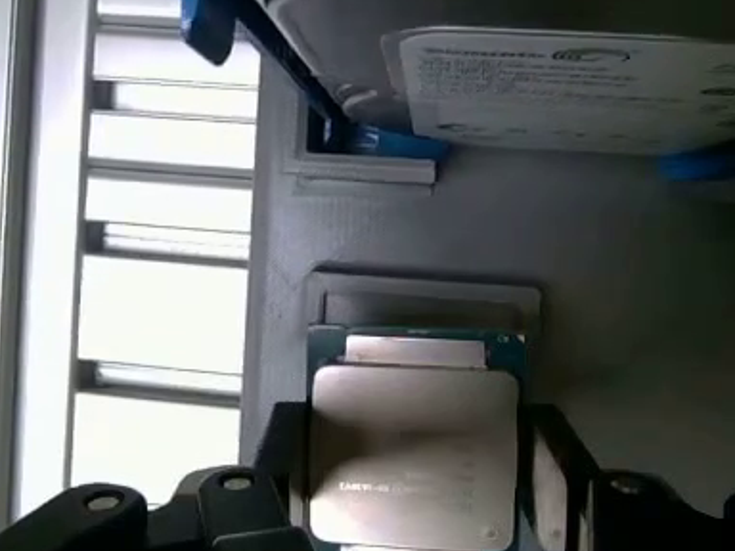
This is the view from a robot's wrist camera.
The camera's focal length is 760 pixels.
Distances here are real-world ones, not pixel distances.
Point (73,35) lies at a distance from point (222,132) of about 5.1 cm.
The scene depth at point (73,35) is 20.3 cm.
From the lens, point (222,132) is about 20.3 cm away.
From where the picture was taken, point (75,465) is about 21.9 cm away.
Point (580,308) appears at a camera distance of 19.4 cm.
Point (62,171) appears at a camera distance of 20.8 cm.
